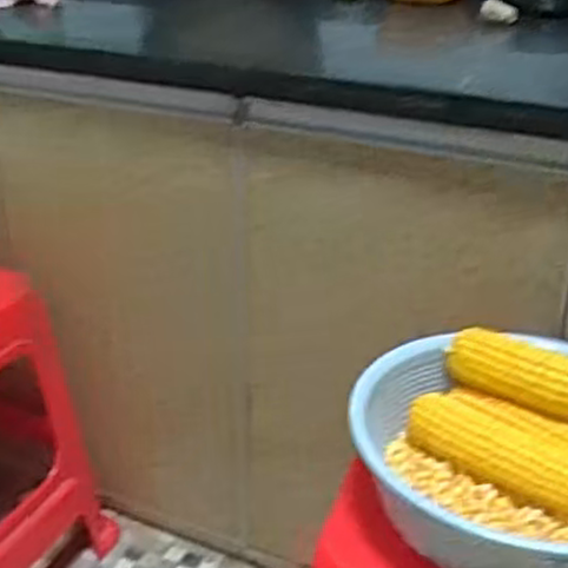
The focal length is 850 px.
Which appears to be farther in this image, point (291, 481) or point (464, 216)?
point (291, 481)

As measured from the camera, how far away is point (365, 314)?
1081 mm

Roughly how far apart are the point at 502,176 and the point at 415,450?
12.07 inches

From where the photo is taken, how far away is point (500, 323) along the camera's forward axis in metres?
1.001

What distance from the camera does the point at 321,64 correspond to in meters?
1.377

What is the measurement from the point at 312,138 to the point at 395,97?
12.0cm

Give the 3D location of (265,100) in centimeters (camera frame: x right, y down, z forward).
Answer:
(-2.1, -21.5, 99.1)

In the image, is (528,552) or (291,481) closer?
(528,552)

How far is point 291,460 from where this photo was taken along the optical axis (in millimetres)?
1181

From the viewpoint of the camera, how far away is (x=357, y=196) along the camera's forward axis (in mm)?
1013

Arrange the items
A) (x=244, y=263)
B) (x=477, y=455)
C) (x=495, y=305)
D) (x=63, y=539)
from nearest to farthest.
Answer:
(x=477, y=455) → (x=495, y=305) → (x=244, y=263) → (x=63, y=539)

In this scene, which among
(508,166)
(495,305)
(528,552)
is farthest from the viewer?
(495,305)

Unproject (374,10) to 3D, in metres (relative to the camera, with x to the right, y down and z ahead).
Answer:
(0.142, -0.431, 1.332)

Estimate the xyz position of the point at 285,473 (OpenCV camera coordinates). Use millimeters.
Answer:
(2, 259, 1190)

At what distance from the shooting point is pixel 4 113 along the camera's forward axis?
1170mm

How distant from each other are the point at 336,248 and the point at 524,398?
1.098ft

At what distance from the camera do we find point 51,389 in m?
1.232

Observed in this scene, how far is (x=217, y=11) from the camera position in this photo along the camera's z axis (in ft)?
4.928

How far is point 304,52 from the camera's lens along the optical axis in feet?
4.552

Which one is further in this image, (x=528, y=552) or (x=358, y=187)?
(x=358, y=187)

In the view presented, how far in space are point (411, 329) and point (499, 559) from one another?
0.411m

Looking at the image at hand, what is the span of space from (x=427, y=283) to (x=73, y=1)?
0.938 metres

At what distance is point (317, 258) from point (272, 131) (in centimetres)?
17.3
